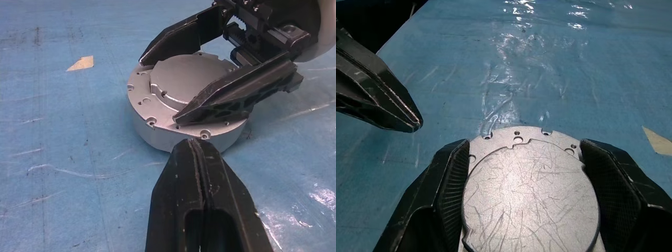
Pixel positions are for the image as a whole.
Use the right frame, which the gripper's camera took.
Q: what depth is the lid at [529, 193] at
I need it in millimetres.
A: It's 80 mm away.
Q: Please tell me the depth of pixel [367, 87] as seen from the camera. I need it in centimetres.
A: 9.3 cm from the camera.
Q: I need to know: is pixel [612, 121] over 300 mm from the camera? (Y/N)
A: N
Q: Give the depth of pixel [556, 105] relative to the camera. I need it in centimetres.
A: About 18.7 cm.
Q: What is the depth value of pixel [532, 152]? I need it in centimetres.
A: 9.4 cm or so.
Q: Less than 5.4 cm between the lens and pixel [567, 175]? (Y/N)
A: N
